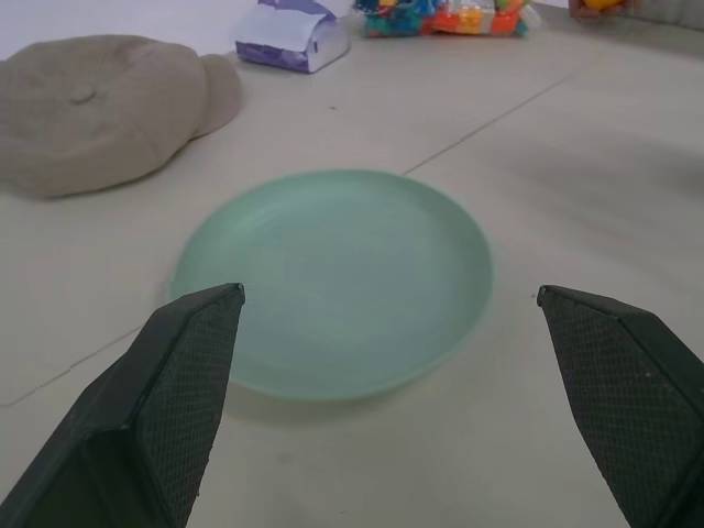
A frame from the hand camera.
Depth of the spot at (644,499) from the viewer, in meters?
Maybe 0.067m.

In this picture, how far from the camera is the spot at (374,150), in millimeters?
395mm.

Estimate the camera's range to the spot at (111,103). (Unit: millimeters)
That's 374mm.

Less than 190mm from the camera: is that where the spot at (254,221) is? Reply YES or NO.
NO

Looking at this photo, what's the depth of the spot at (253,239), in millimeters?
Roughly 302mm from the viewpoint.

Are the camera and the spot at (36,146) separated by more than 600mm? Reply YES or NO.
NO

